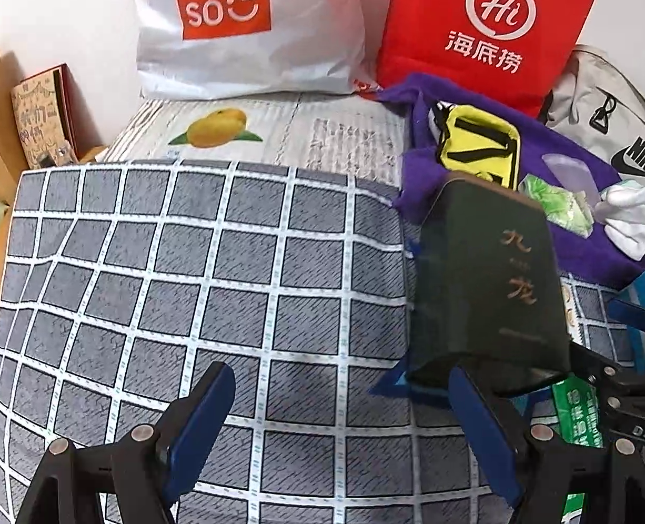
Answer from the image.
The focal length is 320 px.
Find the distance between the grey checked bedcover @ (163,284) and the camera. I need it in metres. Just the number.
0.187

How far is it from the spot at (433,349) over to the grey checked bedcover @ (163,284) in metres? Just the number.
0.162

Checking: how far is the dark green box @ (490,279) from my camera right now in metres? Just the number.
0.142

